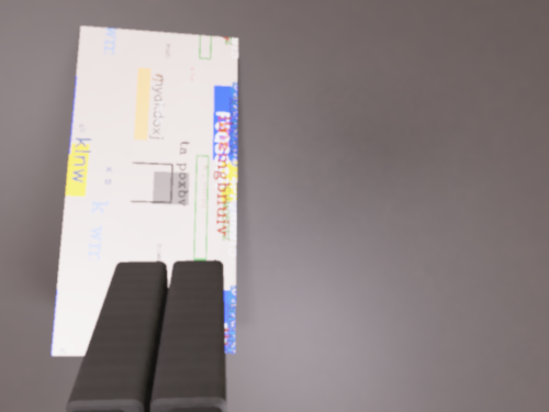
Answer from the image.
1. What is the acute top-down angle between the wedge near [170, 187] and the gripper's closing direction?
86 deg
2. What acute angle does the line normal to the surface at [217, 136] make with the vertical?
17 deg
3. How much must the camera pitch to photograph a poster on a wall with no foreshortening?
74 deg
